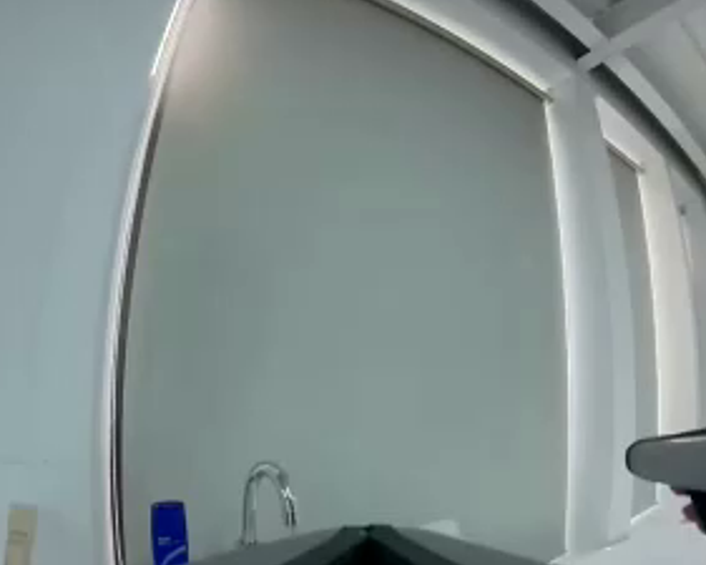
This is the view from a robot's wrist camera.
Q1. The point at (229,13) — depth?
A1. 39.1 in

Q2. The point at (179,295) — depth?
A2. 29.8 in

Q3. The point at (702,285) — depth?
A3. 72.9 in

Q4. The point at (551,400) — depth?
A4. 46.7 in

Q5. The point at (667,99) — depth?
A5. 66.4 in

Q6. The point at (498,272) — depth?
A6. 47.2 in

